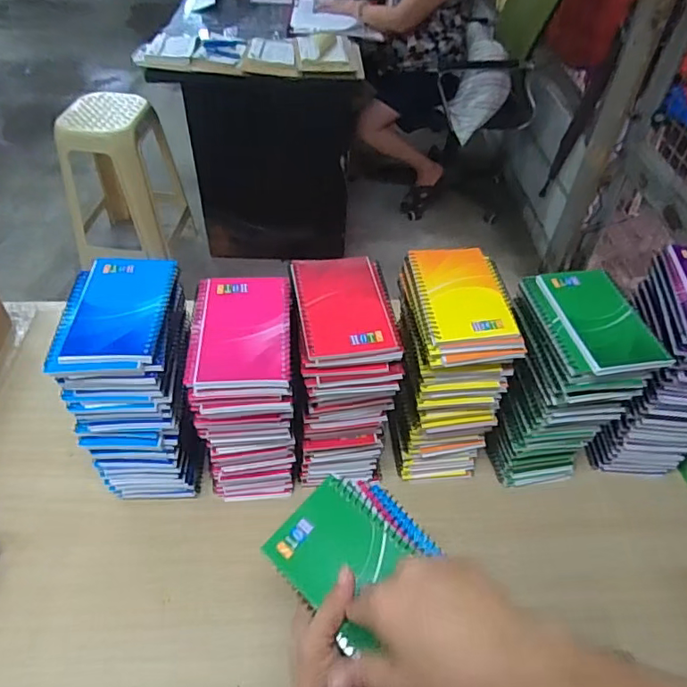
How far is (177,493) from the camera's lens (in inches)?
24.59

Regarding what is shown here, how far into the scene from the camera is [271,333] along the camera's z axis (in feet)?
1.63

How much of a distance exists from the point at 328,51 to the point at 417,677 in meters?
2.14

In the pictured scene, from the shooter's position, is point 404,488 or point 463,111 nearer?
point 404,488

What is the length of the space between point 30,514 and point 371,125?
2216 mm

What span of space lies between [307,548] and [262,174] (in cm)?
213.9

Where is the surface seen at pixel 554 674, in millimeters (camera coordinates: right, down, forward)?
(101, 159, 257)

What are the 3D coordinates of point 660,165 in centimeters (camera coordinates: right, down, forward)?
(104.9, -58.9, 177.6)

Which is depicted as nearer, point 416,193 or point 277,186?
point 277,186

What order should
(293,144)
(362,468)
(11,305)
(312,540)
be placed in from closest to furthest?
(312,540) → (362,468) → (11,305) → (293,144)

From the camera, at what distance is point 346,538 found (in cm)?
41.1

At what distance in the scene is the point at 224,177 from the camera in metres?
2.30

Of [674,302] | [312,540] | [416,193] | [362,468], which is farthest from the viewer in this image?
[416,193]

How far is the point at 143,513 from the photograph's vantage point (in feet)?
2.12

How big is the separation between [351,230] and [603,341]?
2.48 m

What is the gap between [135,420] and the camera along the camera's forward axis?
0.54 metres

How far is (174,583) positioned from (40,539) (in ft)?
0.54

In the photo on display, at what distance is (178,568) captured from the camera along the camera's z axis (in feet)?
1.98

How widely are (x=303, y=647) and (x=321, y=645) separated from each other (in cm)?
1.2

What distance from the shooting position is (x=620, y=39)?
193.3 centimetres

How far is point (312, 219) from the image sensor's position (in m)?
2.46

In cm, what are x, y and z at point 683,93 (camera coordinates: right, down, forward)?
(106.3, -78.2, 167.6)

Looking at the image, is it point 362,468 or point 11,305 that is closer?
point 362,468
